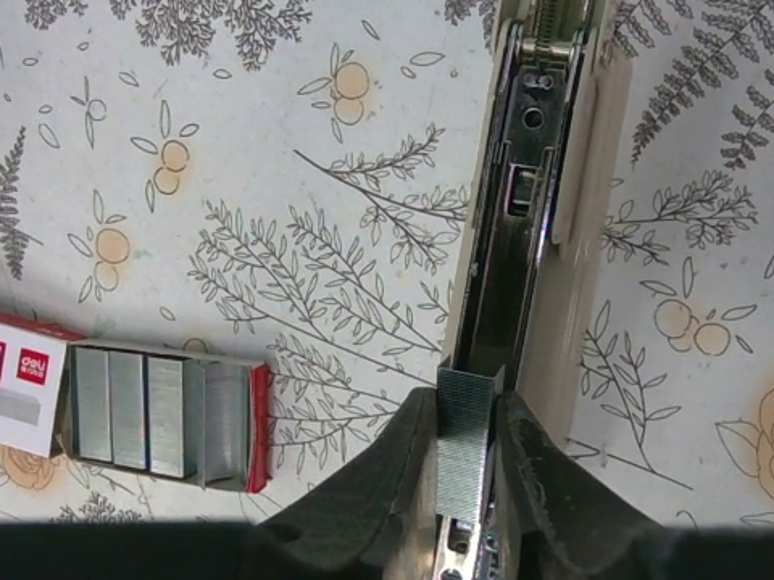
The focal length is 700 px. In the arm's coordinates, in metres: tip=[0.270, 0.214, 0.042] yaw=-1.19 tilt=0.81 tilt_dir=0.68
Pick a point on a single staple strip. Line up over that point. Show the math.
Single staple strip: at (466, 459)
Where the gripper would land: (467, 407)
Error right in the image ≈ -0.001 m
Error up in the image ≈ -0.013 m
Image right, in the arm's axes = (cos(yaw), sin(yaw)) = (cos(-1.19), sin(-1.19)) = (0.372, -0.928)
Image up, in the arm's axes = (-sin(yaw), cos(yaw)) = (0.928, 0.372)
Move = error right × image right + error up × image up = -0.001 × (0.372, -0.928) + (-0.013) × (0.928, 0.372) = (-0.012, -0.004) m
New position = tip + move = (0.270, 0.214) + (-0.012, -0.004) = (0.258, 0.210) m
Length of the move = √((-0.012)² + (-0.004)²) = 0.013 m
Lined up to begin with (within 0.02 m)? 0.013 < 0.02, so yes
